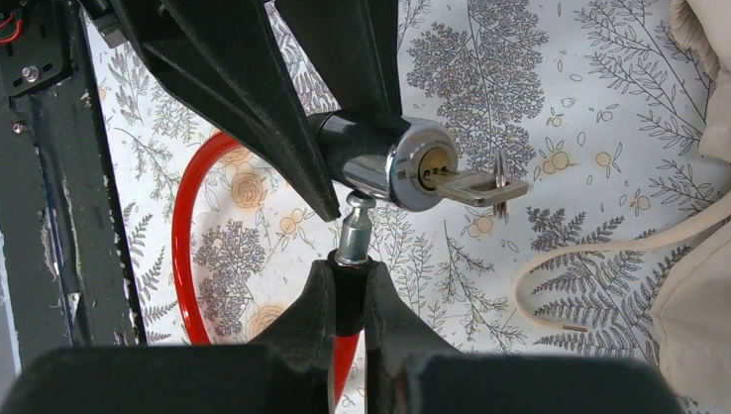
**Question:** Compare the depth of the spot at <510, 36> and the spot at <21, 362>; which is closer to the camera? Answer in a sentence.
**Answer:** The spot at <510, 36> is in front.

**Question:** Depth reading at the spot at <681, 402>? Tell me briefly.
**Answer:** Depth: 0.239 metres.

**Question:** Roughly how far is the spot at <66, 179> from the spot at <510, 36> in the actual scene? Answer in a sentence.
**Answer:** That's roughly 0.370 metres.

**Question:** distance camera the spot at <66, 179>
Tell me briefly.
**Answer:** 0.360 metres from the camera.

**Question:** Give me the range from the camera to the spot at <360, 160>. Tell me briefly.
**Answer:** Maybe 0.119 metres.

**Question:** Farther one, the spot at <130, 88> or the spot at <31, 389>? Answer in a sentence.
**Answer:** The spot at <130, 88> is further away.

**Question:** How much is the distance from the spot at <31, 389> to the spot at <21, 362>? Answer in a sentence.
**Answer:** It comes to 0.434 metres.

